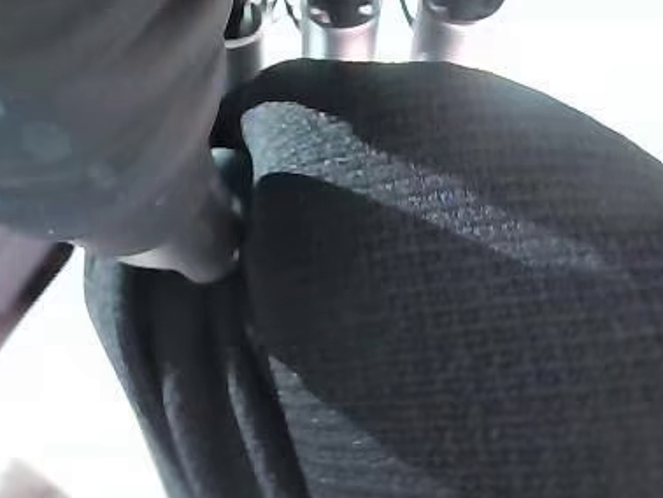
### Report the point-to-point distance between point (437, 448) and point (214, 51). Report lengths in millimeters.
~59 mm

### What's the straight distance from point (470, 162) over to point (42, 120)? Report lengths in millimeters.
Around 55 mm.

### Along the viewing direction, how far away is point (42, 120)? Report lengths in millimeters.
Somewhere near 56 mm.

